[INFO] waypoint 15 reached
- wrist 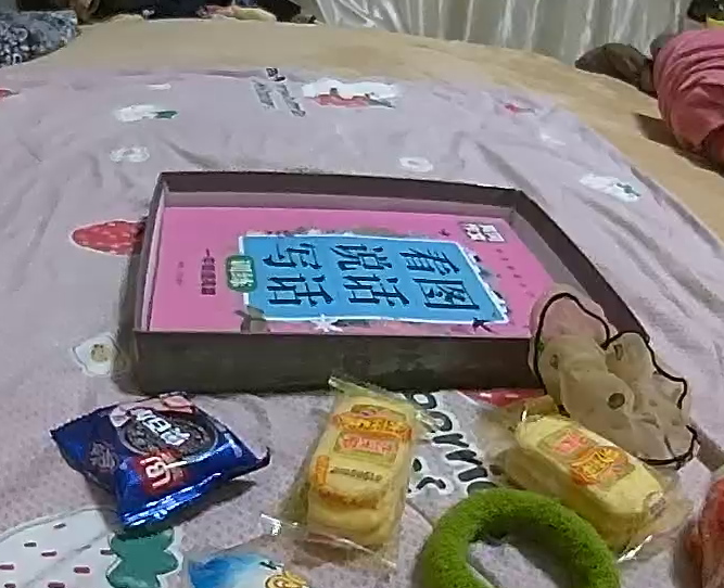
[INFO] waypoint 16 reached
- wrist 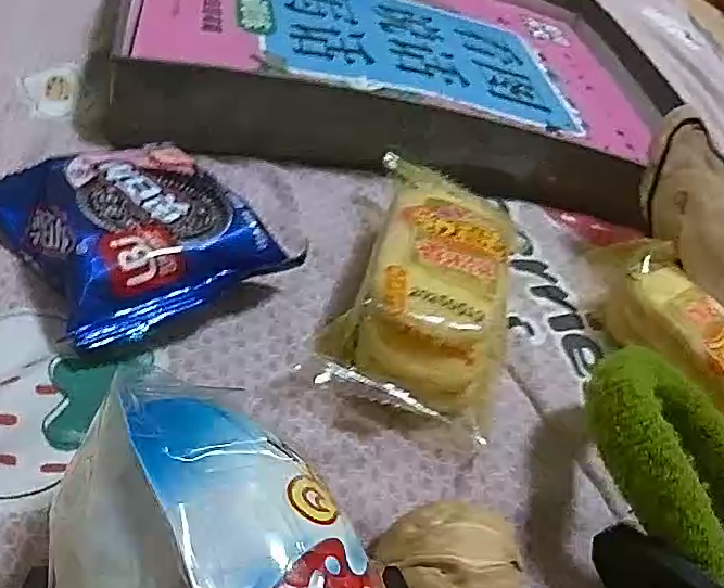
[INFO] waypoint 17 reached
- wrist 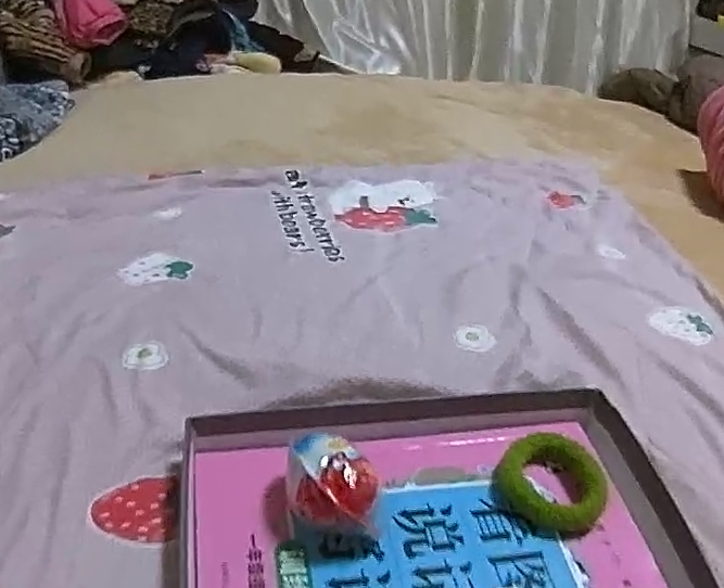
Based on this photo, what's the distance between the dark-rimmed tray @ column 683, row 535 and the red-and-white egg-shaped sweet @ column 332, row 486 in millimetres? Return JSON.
{"result_mm": 229}
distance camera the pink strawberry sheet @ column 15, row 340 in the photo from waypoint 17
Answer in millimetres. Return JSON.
{"result_mm": 521}
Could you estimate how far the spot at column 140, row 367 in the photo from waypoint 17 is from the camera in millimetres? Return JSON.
{"result_mm": 500}
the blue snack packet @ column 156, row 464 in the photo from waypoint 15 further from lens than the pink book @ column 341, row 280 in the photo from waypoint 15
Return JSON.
{"result": false}
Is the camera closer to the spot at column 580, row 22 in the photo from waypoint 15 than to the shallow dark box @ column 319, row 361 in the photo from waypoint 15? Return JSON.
{"result": false}
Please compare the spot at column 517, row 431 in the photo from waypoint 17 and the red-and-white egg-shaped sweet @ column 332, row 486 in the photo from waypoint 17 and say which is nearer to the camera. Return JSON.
{"result": "red-and-white egg-shaped sweet @ column 332, row 486 in the photo from waypoint 17"}
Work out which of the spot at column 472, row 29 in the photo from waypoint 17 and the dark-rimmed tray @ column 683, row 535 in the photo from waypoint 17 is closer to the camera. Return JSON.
{"result": "dark-rimmed tray @ column 683, row 535 in the photo from waypoint 17"}
